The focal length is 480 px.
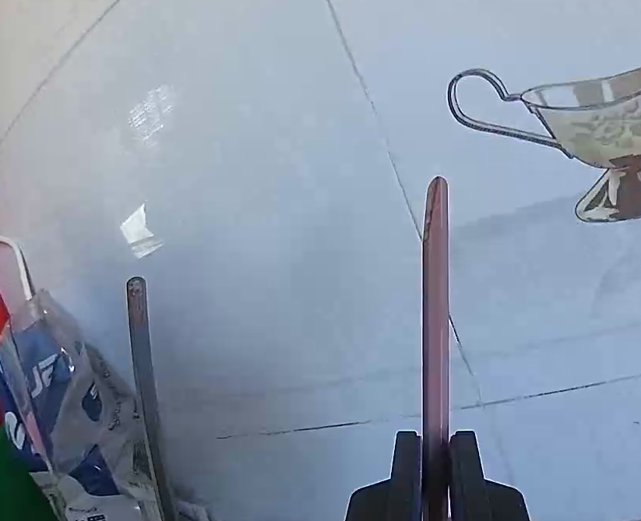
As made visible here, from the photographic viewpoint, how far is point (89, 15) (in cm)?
25.9

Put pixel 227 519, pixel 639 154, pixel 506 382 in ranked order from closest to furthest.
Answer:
pixel 639 154 → pixel 506 382 → pixel 227 519

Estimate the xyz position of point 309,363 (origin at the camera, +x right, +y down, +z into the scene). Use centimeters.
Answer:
(-0.7, 5.8, 27.1)

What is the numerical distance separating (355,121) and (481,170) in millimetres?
61

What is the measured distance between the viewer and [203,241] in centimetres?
27.4

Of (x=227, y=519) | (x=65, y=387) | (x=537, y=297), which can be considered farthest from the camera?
(x=227, y=519)

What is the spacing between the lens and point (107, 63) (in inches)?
10.39

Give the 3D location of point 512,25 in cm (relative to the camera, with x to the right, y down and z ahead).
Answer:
(7.2, -9.9, 16.8)

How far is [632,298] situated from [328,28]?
18.4 cm

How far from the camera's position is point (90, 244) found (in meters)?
0.322

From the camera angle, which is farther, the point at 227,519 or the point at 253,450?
the point at 227,519

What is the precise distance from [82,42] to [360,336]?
0.264 metres

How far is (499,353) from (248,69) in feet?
0.618

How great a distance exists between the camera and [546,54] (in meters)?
0.166

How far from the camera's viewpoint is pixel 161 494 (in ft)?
0.481

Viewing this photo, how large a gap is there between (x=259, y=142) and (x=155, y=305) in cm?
14.0

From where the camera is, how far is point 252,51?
222mm

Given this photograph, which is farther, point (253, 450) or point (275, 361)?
point (253, 450)

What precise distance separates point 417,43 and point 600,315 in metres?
0.147

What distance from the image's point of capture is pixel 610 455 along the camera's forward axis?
0.682 feet

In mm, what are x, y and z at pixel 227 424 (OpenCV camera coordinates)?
(-70, 114, 324)

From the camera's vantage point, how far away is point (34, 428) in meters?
0.229

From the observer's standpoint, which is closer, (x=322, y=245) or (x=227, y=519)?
(x=322, y=245)
